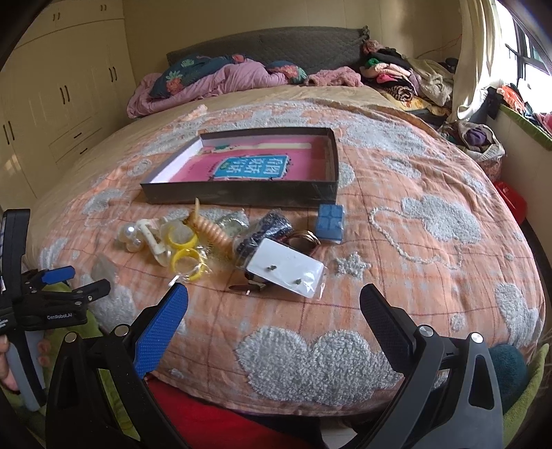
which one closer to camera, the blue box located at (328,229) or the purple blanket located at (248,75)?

blue box

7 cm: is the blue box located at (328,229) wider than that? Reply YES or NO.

NO

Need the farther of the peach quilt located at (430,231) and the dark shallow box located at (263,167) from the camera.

dark shallow box

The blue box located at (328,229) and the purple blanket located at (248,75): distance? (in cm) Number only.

155.0

